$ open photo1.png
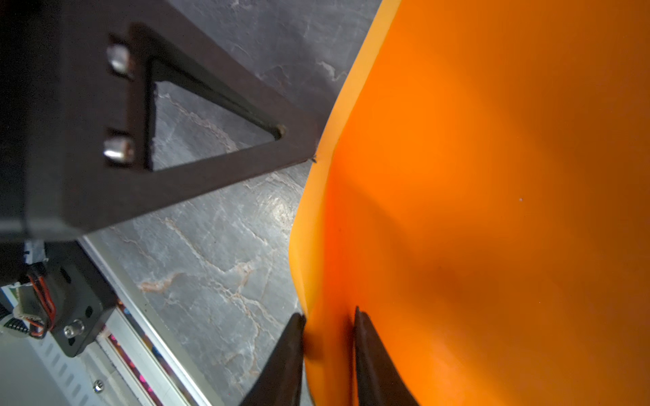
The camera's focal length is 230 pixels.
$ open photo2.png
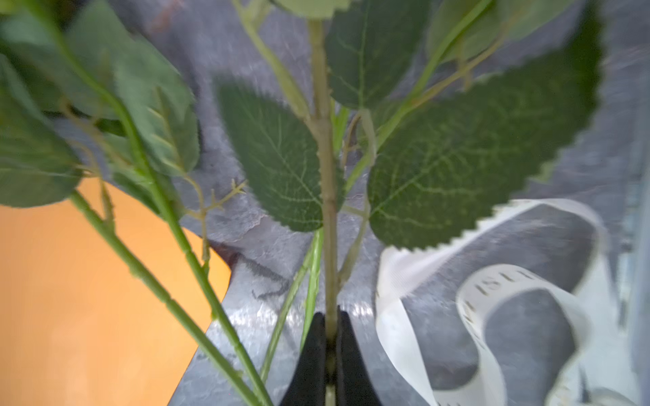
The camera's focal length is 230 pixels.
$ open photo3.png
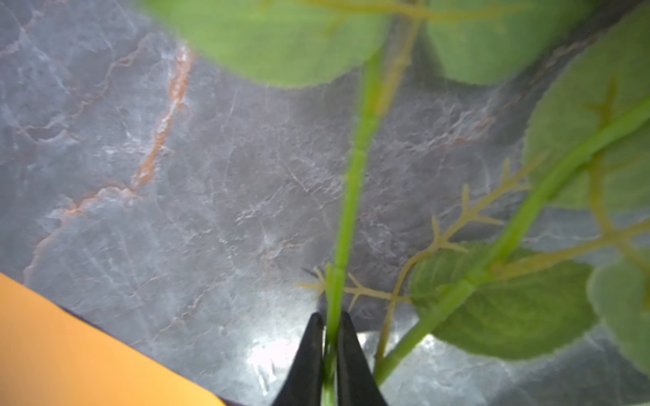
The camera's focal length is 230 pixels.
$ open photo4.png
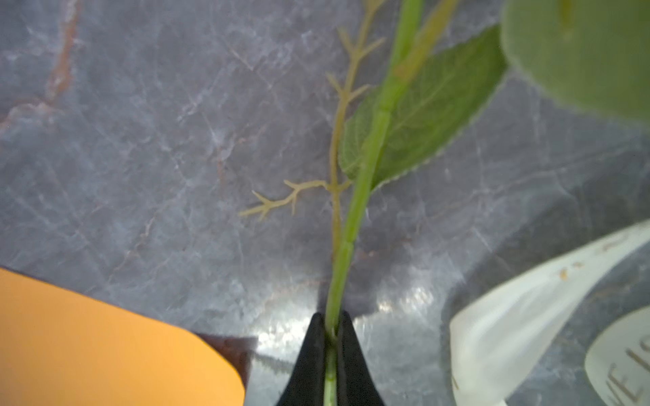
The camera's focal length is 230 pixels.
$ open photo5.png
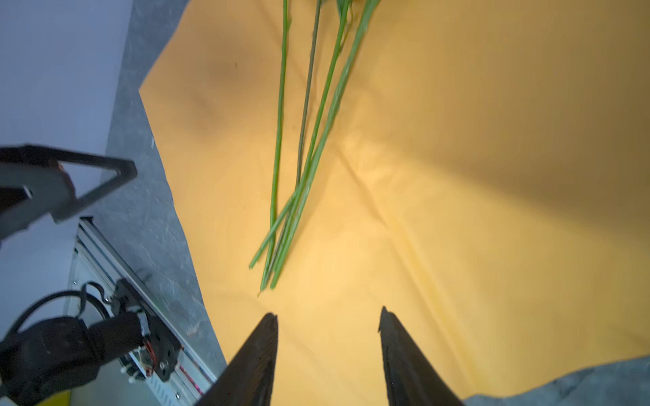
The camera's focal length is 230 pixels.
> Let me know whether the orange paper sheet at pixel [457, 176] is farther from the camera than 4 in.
Yes.
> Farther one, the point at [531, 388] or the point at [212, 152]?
The point at [212, 152].
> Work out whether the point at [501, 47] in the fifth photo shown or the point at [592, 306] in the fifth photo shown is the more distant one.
The point at [501, 47] in the fifth photo shown.
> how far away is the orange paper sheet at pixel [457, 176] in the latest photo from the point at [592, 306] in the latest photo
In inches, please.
Around 4.7 in.
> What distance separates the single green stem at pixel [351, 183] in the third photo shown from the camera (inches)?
Around 3.4 in.
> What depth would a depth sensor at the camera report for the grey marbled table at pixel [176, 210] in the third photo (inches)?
Around 4.0 in.
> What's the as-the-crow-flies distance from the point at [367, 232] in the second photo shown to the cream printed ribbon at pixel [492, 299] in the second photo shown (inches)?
Around 2.9 in.
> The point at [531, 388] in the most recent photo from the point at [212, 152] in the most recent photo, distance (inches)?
Around 16.0 in.
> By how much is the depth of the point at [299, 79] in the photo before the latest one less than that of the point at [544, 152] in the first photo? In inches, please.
0.8 in.
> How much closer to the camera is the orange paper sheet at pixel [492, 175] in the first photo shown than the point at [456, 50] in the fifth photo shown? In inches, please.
3.5 in.
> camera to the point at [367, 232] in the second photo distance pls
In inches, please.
Around 5.5 in.
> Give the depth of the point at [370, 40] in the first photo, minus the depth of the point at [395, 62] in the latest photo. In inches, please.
-4.0 in.
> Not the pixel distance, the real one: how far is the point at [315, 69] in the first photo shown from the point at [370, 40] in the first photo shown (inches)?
Around 1.2 in.
